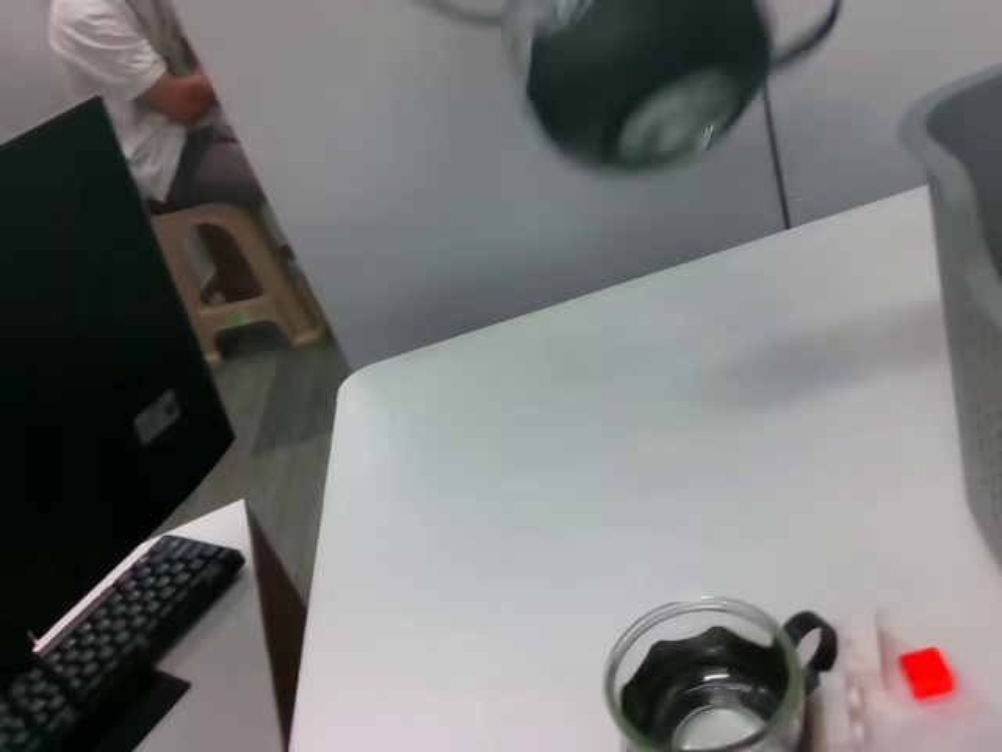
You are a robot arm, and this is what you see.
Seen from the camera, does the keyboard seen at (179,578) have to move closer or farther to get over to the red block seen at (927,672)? closer
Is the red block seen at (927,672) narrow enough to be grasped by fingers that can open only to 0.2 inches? No
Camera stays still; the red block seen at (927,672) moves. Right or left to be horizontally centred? left
